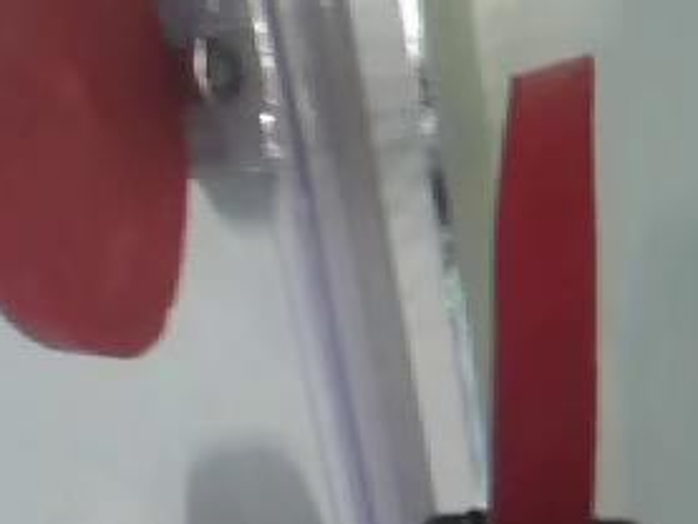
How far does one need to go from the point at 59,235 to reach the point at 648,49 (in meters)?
0.112

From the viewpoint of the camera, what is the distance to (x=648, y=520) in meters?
0.255

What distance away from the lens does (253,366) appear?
0.256 metres

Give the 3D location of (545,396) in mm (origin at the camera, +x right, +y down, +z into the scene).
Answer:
(15, 11, 95)

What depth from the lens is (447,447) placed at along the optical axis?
25.3cm

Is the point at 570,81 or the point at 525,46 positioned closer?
the point at 570,81

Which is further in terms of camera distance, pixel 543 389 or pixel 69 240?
pixel 69 240

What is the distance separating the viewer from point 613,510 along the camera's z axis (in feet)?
0.837

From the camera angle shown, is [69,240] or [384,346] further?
[384,346]

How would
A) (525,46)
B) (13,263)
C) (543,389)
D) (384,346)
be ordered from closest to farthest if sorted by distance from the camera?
(543,389) → (13,263) → (525,46) → (384,346)

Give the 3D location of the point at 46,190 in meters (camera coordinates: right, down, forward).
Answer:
(-0.040, -0.009, 0.172)

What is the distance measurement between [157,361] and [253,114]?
5.6 centimetres

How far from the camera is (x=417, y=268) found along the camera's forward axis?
241mm

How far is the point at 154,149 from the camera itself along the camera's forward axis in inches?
8.43

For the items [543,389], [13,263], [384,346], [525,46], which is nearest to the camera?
[543,389]

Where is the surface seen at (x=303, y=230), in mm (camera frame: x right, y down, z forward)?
(-9, -6, 244)

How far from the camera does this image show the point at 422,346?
246mm

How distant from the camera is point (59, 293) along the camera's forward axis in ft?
0.573

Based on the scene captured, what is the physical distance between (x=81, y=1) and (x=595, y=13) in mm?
89

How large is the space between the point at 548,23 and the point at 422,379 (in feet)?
0.245

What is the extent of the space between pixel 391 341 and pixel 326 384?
0.057 ft

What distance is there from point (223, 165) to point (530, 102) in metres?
0.142

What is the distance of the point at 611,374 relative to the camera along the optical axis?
0.245m
